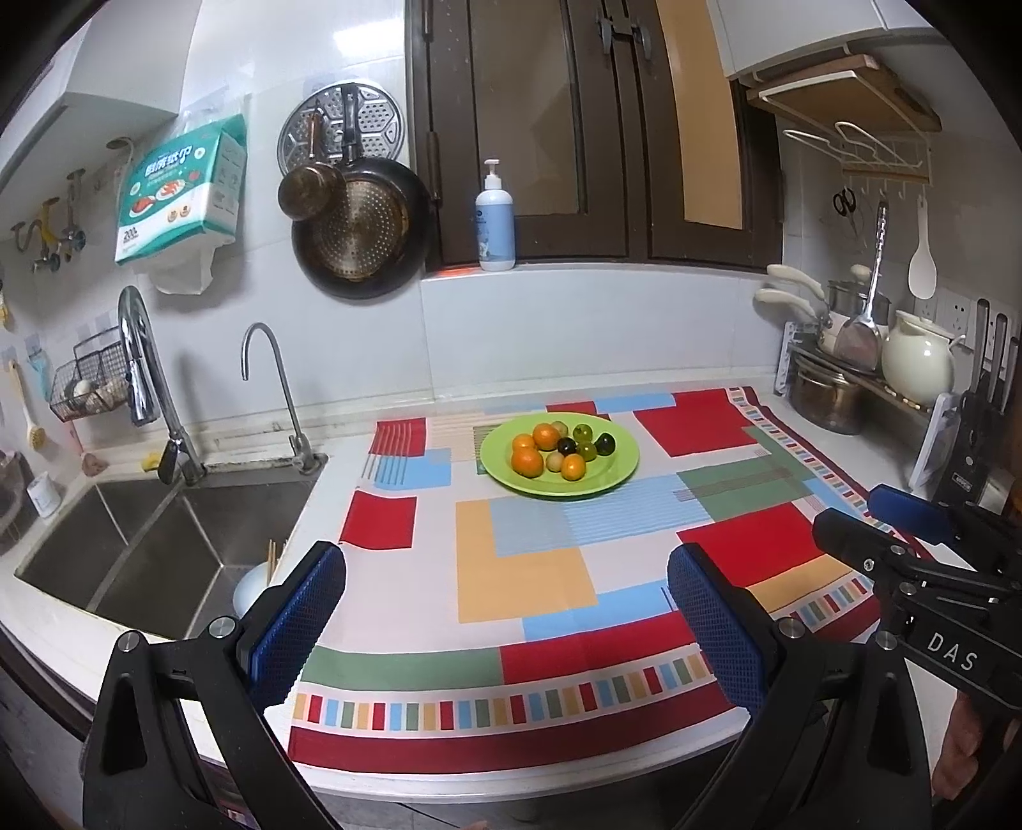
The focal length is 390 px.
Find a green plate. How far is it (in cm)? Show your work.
Pixel: (608, 471)
Endpoints: (480, 455), (639, 455)
Size in the image = 639 − 480 = 159 px
Physical size ≈ 21.6 cm
Distance from the camera = focal length × physical size / size in the image = 390 × 21.6 / 159 = 53.0 cm
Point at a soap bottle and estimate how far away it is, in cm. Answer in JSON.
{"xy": [495, 205], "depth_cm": 52.9}
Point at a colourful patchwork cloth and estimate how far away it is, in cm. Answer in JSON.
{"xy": [502, 629], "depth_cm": 30.9}
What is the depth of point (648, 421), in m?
0.632
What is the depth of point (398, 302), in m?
0.582
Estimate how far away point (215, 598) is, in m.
0.544
